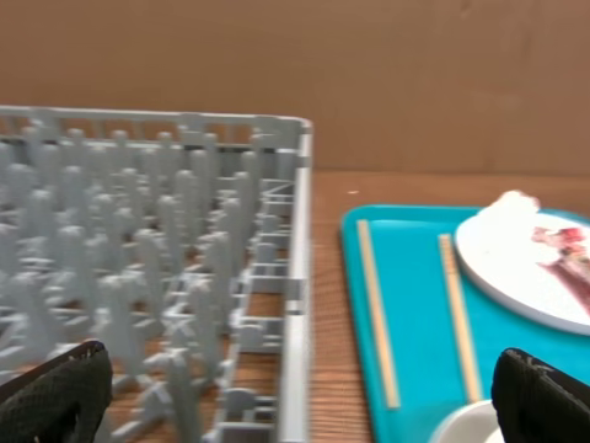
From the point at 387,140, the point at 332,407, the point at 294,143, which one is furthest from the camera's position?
the point at 387,140

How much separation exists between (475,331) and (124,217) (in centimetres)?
35.2

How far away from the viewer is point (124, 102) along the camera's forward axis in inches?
22.45

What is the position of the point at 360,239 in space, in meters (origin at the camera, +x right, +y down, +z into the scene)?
(0.072, 0.020, 0.439)

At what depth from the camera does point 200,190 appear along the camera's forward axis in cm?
47.0

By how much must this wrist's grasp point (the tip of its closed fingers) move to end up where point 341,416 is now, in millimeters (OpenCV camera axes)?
(29, 94, 166)

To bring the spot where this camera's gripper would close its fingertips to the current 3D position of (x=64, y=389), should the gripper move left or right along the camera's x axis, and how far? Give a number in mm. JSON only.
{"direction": "left", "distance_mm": 46}

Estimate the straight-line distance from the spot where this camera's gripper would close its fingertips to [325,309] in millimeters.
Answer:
258

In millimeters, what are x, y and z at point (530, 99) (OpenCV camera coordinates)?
(339, -176, 564)

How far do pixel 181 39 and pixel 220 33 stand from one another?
2.08 inches

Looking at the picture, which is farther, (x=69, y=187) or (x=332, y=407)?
(x=69, y=187)

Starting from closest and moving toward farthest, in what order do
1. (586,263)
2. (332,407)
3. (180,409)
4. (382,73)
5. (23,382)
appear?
(23,382) → (180,409) → (332,407) → (586,263) → (382,73)

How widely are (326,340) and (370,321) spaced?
0.042 metres

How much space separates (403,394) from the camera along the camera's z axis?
27.3cm

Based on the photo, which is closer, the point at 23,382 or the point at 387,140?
the point at 23,382

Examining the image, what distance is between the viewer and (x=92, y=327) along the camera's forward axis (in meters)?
0.311

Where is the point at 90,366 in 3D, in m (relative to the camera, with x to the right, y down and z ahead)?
(-0.045, 0.032, 0.088)

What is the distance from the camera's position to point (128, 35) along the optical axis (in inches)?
20.63

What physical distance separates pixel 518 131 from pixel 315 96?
1.017 ft

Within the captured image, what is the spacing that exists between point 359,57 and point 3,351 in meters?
0.497

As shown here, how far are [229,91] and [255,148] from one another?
105 millimetres

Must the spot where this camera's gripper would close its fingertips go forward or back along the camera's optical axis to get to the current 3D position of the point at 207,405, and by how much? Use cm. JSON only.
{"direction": "forward", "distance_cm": 16.6}

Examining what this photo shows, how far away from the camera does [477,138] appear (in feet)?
1.953

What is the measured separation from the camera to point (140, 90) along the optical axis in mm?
562

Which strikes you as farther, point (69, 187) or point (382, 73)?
point (382, 73)

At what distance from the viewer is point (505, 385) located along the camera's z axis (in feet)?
0.294

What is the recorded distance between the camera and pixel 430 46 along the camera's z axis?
527mm
